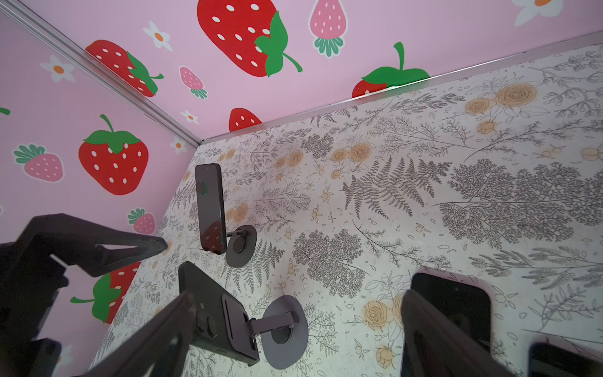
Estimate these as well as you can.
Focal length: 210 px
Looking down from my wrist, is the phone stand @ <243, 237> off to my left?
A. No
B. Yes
B. Yes
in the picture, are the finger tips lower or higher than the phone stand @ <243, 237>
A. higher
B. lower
B. lower
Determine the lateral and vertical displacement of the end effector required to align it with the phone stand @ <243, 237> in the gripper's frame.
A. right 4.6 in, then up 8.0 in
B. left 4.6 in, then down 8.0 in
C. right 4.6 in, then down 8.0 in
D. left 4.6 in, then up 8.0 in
B. left 4.6 in, then down 8.0 in
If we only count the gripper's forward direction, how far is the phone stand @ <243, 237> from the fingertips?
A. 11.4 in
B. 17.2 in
A. 11.4 in
